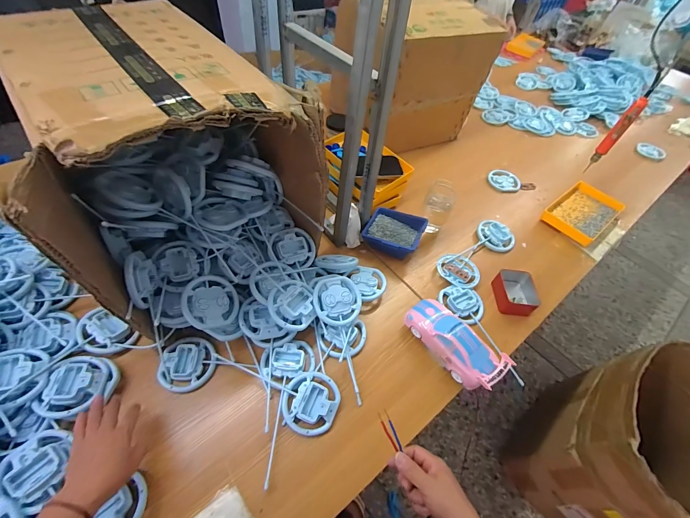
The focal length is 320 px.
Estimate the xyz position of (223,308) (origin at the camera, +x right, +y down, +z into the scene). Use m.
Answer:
(-0.234, 0.096, 0.616)

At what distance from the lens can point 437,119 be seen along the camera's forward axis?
102.2 centimetres

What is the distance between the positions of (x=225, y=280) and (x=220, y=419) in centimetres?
25.6

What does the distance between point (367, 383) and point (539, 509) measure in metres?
0.99

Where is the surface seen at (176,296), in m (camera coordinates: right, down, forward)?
(-0.321, 0.071, 0.612)

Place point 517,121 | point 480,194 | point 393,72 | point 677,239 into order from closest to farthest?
point 393,72, point 480,194, point 517,121, point 677,239

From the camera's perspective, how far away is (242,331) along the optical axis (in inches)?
25.05

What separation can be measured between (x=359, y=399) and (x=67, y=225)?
531mm

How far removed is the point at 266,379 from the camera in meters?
0.61

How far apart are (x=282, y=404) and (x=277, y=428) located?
0.127ft

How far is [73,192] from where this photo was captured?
520 mm

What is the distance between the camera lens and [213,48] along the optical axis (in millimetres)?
544

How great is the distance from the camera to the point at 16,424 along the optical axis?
1.692ft

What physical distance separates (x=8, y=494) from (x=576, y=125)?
1.75 meters

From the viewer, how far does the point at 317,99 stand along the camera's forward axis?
0.49 meters

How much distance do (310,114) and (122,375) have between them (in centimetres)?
58.1

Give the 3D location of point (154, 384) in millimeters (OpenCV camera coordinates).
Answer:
(-350, 230, 590)

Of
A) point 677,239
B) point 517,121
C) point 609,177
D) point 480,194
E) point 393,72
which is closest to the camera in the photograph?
point 393,72

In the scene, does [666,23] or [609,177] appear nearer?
[609,177]

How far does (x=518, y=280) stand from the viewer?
0.77m

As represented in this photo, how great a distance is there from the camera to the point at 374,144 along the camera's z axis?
0.64 metres

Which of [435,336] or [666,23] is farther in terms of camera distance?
[666,23]
